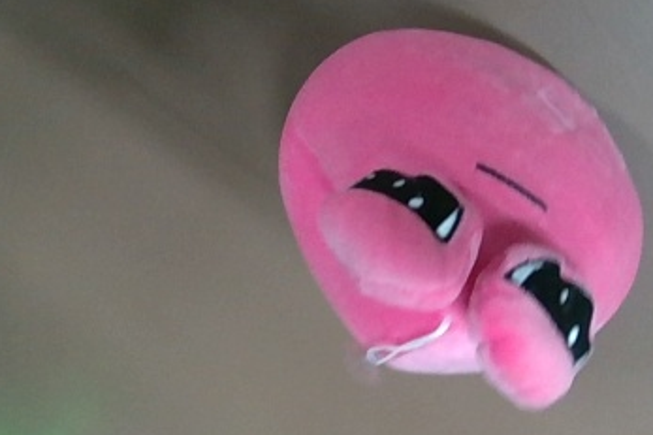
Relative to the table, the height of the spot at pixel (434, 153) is 12.2 cm.
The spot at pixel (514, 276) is 16.4 cm above the table.
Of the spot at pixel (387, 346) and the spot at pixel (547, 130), the spot at pixel (547, 130) is lower.
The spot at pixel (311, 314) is 0.0 cm above the table.
